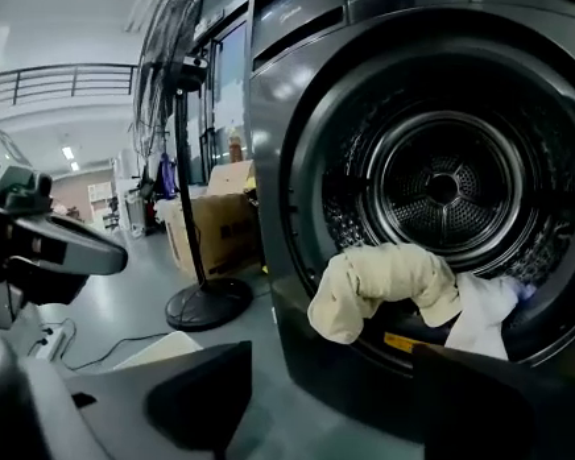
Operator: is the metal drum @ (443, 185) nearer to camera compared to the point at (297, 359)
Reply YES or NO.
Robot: NO.
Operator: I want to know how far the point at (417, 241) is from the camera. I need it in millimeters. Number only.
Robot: 586
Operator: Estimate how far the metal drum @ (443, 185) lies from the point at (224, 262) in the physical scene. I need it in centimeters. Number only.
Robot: 116.8
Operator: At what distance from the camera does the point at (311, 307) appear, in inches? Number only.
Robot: 10.1
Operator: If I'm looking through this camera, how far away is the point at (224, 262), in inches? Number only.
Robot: 47.6
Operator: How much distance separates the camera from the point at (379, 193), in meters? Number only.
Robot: 0.639
